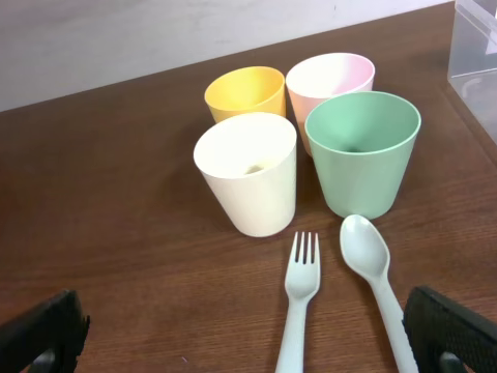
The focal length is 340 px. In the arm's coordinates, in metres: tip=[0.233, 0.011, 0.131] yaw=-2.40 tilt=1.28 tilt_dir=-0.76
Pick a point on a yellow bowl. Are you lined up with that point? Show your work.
Yellow bowl: at (245, 91)
Going straight down, the gripper lands: below the picture
Error right in the picture ≈ -0.018 m
Error up in the picture ≈ 0.275 m
Picture right, in the arm's axes = (cos(yaw), sin(yaw)) = (cos(-2.40), sin(-2.40)) = (-0.737, -0.675)
Picture up, in the arm's axes = (-sin(yaw), cos(yaw)) = (0.675, -0.737)
Move = error right × picture right + error up × picture up = -0.018 × (-0.737, -0.675) + 0.275 × (0.675, -0.737) = (0.199, -0.191) m
New position = tip + move = (0.233, 0.011) + (0.199, -0.191) = (0.432, -0.180) m
Length of the move = √(0.199² + (-0.191)²) = 0.276 m
Lined up (within 0.02 m)? 0.276 ≥ 0.02, so no
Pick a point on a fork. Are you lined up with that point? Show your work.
Fork: at (303, 269)
Going straight down, the gripper lands: below the picture
Error right in the picture ≈ 0.014 m
Error up in the picture ≈ 0.095 m
Picture right, in the arm's axes = (cos(yaw), sin(yaw)) = (cos(-2.40), sin(-2.40)) = (-0.737, -0.675)
Picture up, in the arm's axes = (-sin(yaw), cos(yaw)) = (0.675, -0.737)
Move = error right × picture right + error up × picture up = 0.014 × (-0.737, -0.675) + 0.095 × (0.675, -0.737) = (0.054, -0.079) m
New position = tip + move = (0.233, 0.011) + (0.054, -0.079) = (0.287, -0.068) m
Length of the move = √(0.054² + (-0.079)²) = 0.096 m
Lined up (within 0.02 m)? 0.096 ≥ 0.02, so no
